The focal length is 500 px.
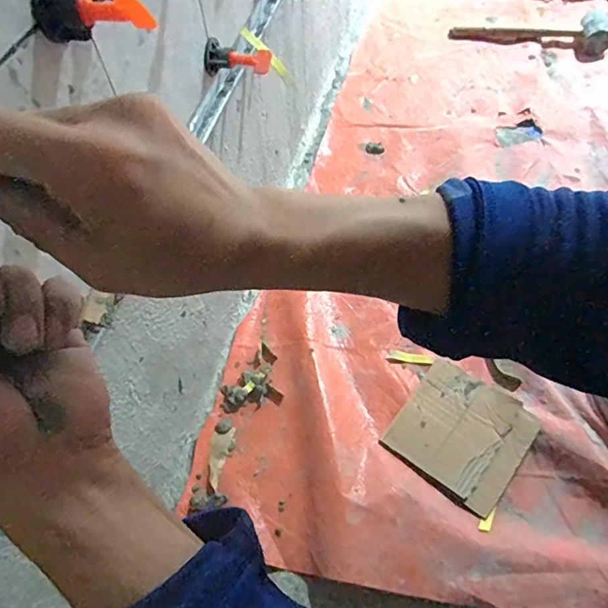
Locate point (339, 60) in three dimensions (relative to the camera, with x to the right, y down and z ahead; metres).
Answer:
(0.080, -0.549, 1.118)

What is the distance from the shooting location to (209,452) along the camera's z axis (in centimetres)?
65.9

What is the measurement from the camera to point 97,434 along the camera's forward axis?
0.221 meters

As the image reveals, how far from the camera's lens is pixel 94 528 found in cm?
21.1

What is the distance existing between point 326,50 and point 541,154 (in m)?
0.470

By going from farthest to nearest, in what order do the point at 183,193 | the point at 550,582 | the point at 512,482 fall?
1. the point at 512,482
2. the point at 550,582
3. the point at 183,193

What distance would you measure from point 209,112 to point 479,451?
51.0cm

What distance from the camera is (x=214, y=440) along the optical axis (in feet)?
2.193

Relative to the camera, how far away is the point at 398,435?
25.77 inches

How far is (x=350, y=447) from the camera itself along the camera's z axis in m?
0.640

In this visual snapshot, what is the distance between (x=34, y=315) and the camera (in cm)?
21.8

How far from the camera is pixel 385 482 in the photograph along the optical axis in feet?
2.019

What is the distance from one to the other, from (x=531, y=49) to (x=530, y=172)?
42.8 cm

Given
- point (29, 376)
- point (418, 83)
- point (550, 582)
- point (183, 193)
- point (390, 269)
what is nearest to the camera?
point (183, 193)

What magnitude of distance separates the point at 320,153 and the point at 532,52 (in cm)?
57.6

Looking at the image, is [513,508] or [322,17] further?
[322,17]

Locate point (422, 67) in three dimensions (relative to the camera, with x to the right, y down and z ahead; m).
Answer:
(0.261, -0.525, 1.103)

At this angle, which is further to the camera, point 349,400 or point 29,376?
point 349,400

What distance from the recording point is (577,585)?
55.5 cm

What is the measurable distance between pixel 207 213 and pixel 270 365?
54.2 cm

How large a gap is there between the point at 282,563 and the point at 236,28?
23.22 inches

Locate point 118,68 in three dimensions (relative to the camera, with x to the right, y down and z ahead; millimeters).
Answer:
(-128, -162, 341)
